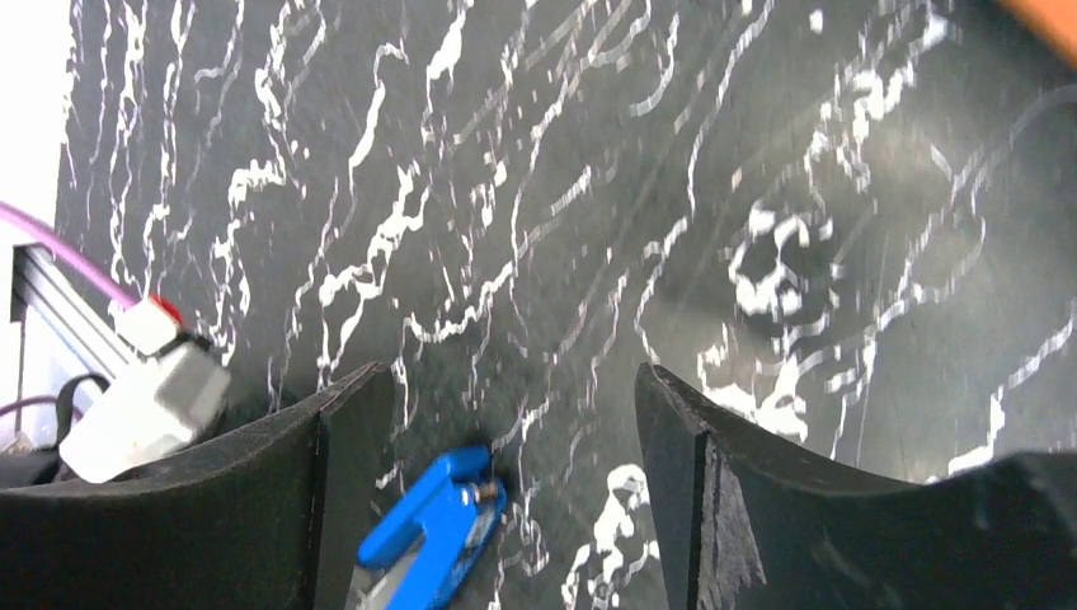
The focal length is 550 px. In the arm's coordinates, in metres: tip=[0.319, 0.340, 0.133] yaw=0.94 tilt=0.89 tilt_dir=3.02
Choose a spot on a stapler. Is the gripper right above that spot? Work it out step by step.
Stapler: pixel (421, 549)
Where the gripper would land: (651, 320)
Gap right in the picture ≈ -0.131 m
Gap up in the picture ≈ -0.141 m
Picture right, in the arm's axes = (cos(yaw), sin(yaw)) = (cos(0.94), sin(0.94)) = (0.590, 0.808)
Picture up, in the arm's axes = (-sin(yaw), cos(yaw)) = (-0.808, 0.590)
Move = gap right · picture right + gap up · picture up = -0.131 · (0.590, 0.808) + (-0.141) · (-0.808, 0.590) = (0.037, -0.189) m
New position = tip + move = (0.319, 0.340) + (0.037, -0.189) = (0.356, 0.151) m
Distance to move = √(0.037² + (-0.189)²) = 0.193 m
Lined up (within 0.02 m)? 0.193 ≥ 0.02, so no
